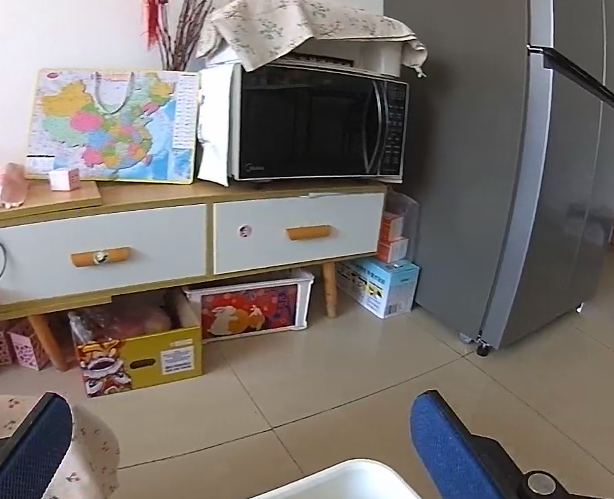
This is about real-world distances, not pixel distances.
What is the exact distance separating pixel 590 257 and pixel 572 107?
0.637 m

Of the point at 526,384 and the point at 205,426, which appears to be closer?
the point at 205,426

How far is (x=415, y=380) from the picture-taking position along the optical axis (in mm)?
978

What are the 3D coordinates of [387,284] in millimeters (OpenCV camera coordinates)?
(239, 100, 1223)

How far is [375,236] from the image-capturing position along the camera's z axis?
3.768 ft

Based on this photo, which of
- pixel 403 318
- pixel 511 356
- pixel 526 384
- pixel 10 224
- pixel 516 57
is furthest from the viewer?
pixel 403 318

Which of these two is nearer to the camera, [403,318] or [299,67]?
[299,67]

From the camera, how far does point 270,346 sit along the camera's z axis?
105.6 cm

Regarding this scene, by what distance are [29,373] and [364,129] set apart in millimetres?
999

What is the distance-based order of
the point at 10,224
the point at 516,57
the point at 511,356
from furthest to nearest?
the point at 511,356, the point at 516,57, the point at 10,224

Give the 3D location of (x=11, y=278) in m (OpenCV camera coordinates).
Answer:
(-0.587, 0.050, 0.684)

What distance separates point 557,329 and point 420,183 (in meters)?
0.707

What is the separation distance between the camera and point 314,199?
1.003m

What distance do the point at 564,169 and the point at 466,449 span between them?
3.635 feet

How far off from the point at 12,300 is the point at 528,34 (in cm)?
131.9

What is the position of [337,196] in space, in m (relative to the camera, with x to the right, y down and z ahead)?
(0.076, -0.130, 1.033)

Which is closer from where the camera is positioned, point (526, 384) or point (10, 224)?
point (10, 224)

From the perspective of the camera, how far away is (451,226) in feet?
3.738

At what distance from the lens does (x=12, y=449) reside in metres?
0.064

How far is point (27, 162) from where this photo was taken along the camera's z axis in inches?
32.22

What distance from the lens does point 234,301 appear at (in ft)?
3.401

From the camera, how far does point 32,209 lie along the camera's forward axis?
26.51 inches

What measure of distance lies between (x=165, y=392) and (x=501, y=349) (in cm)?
93.8
